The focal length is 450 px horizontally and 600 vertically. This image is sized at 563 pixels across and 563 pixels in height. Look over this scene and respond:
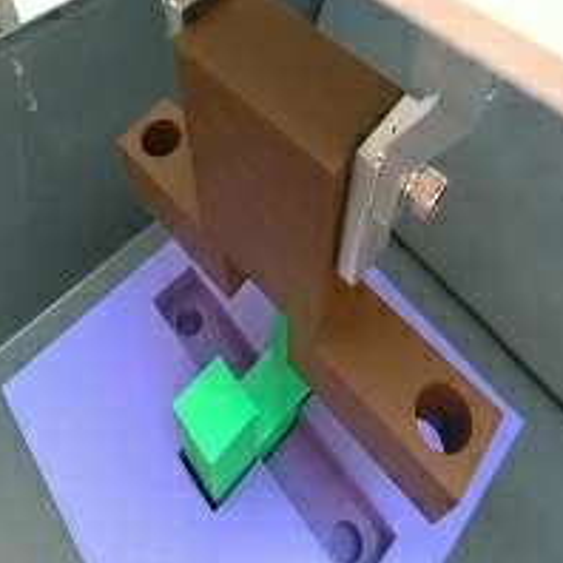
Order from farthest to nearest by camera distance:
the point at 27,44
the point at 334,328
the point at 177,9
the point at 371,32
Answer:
1. the point at 371,32
2. the point at 27,44
3. the point at 334,328
4. the point at 177,9

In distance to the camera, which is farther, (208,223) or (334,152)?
(208,223)

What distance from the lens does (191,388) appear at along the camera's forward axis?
218 mm

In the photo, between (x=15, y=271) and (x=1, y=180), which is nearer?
(x=1, y=180)

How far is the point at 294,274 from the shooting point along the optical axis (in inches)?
5.69

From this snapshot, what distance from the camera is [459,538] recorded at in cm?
30.3

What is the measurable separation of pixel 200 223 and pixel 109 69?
0.620 ft

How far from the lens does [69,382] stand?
26.9cm

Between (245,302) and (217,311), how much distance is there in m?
0.024

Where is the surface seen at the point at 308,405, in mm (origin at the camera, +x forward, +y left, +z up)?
(277, -16, -57)

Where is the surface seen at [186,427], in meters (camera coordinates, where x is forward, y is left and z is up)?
(0.210, 0.045, -0.052)

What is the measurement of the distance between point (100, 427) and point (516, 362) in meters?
0.311

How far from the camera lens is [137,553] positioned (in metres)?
0.233

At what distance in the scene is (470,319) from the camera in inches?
14.77

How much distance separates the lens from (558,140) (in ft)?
1.100

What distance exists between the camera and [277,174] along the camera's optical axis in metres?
0.122

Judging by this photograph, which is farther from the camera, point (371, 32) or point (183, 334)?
point (371, 32)

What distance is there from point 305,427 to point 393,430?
13.4 centimetres

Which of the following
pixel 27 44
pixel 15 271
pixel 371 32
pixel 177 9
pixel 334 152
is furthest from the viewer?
pixel 371 32

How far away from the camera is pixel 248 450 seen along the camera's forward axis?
24.0cm

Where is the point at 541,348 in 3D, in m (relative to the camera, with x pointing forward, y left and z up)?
(0.348, -0.198, -0.038)

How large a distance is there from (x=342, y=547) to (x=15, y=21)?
353mm

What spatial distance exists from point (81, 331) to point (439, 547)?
0.236 metres
